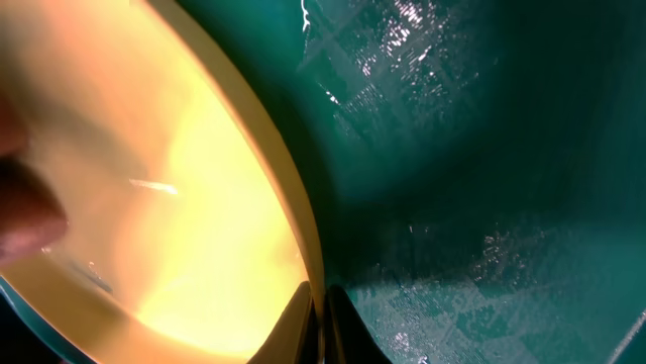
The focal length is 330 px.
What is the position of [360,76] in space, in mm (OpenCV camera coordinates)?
(9, -23, 71)

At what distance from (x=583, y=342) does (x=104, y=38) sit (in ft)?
0.477

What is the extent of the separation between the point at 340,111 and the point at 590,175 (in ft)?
0.171

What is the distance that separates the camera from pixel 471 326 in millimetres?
90

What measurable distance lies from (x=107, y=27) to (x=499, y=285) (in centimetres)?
12.1

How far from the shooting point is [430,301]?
9.2cm

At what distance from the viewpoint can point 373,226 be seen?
0.287 feet

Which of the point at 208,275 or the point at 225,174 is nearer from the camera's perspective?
the point at 225,174

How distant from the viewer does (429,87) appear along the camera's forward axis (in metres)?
0.067

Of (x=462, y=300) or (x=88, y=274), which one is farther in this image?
(x=88, y=274)

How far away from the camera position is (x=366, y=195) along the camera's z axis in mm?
84

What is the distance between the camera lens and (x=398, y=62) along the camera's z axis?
0.067 metres

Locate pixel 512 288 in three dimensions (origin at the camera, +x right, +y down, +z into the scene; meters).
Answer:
(0.047, 0.027, 0.080)

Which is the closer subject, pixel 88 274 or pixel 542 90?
pixel 542 90

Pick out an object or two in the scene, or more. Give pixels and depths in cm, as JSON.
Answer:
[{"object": "wet tray floor", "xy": [485, 152], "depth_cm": 6.9}]

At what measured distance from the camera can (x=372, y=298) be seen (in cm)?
9.9

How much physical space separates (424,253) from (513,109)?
0.041m

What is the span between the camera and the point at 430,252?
84 mm
